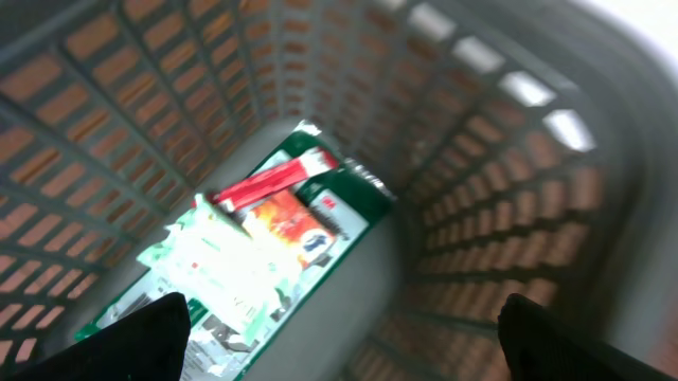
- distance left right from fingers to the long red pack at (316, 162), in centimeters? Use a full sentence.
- In the left-right direction, the long red pack at (316, 162) is displaced from the claw by 2.8 centimeters left.
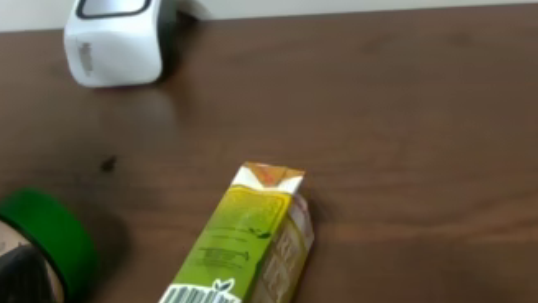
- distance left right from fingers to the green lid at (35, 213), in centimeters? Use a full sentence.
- In the left-right direction, the green lid at (35, 213) is displaced from the claw by 13.7 centimeters left.
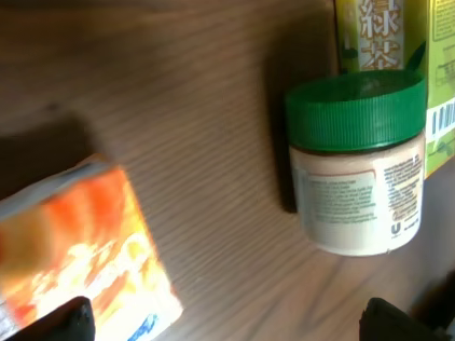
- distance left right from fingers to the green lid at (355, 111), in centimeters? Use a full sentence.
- In the left-right direction, the green lid at (355, 111) is displaced from the claw by 5.6 centimeters right.
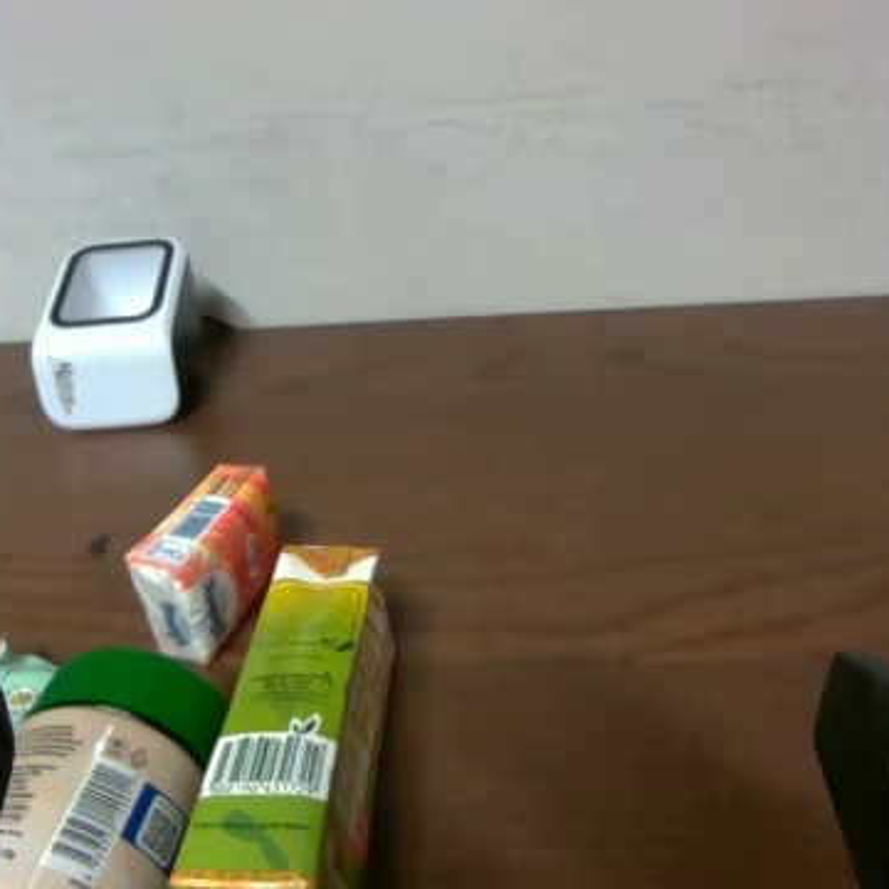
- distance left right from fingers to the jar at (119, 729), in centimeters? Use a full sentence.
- In the left-right direction, the jar at (119, 729) is displaced from the claw by 7.9 centimeters left.
